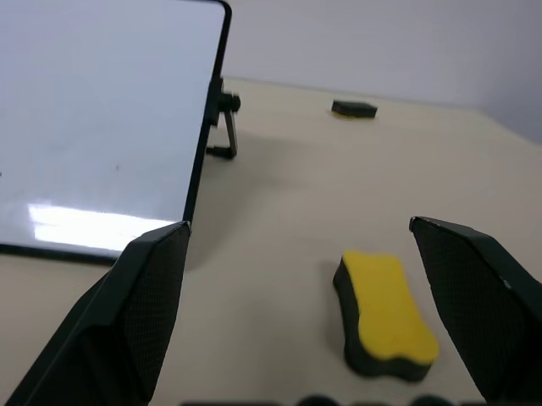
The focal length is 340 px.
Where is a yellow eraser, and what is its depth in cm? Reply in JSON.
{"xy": [388, 338], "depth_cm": 15.6}
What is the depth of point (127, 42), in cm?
21.7
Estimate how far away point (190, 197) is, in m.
0.20
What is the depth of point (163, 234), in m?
0.08
